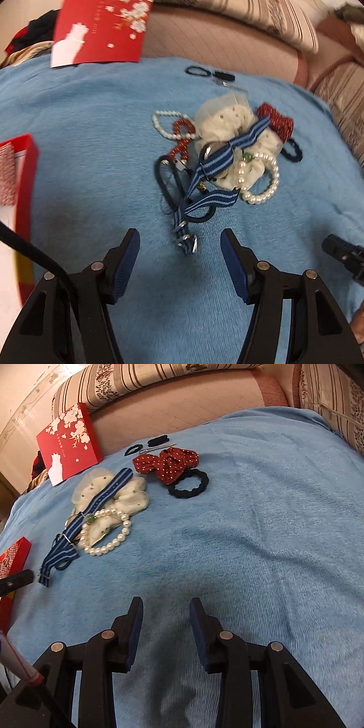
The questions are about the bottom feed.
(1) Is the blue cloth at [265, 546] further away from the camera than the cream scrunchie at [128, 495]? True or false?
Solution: False
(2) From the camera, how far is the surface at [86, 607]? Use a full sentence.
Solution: The distance between the lens and the surface at [86, 607] is 15.4 centimetres.
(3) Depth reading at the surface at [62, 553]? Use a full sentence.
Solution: Looking through the camera, the surface at [62, 553] is about 20.0 centimetres away.
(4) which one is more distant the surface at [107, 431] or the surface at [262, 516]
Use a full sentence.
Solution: Of the surface at [107, 431] and the surface at [262, 516], the more remote from the camera is the surface at [107, 431].
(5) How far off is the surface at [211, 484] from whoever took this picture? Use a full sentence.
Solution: The depth of the surface at [211, 484] is 20.8 centimetres.
